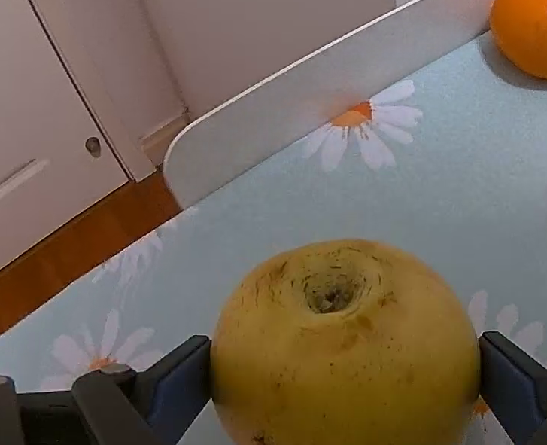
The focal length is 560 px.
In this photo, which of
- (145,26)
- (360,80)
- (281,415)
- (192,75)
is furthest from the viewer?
(145,26)

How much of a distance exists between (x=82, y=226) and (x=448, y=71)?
47.32 inches

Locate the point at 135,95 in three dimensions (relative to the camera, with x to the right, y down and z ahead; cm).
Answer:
(-31.3, -28.1, 121.5)

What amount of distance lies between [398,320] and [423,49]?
175 millimetres

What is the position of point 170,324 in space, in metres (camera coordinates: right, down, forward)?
(-0.039, 0.038, 0.207)

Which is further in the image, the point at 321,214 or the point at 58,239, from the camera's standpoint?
the point at 58,239

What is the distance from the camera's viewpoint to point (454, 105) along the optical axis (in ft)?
0.795

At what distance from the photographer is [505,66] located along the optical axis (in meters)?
0.251

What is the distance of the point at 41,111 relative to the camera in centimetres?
109.9

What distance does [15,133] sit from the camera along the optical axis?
3.589ft

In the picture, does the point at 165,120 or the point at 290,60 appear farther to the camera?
the point at 165,120

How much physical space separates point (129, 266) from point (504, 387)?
0.518ft

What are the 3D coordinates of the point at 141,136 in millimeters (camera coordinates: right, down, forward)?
(-314, -200, 1298)

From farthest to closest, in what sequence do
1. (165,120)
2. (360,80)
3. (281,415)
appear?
(165,120) → (360,80) → (281,415)

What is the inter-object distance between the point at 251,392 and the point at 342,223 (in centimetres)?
11.0

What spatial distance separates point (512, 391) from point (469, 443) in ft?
0.202

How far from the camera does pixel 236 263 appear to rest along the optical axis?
21.6cm

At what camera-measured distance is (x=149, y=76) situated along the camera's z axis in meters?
1.204

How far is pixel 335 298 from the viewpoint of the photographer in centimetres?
12.9

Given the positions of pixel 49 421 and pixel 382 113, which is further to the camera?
pixel 382 113

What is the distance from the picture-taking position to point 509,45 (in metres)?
0.234

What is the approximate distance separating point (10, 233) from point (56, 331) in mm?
1165

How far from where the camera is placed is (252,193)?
0.234 meters
